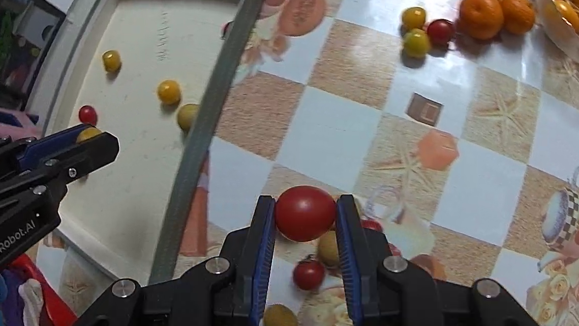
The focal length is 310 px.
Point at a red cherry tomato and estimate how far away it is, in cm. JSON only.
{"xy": [304, 210], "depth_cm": 10.9}
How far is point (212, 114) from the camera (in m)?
0.245
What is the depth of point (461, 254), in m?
0.193
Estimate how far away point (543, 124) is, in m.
0.200
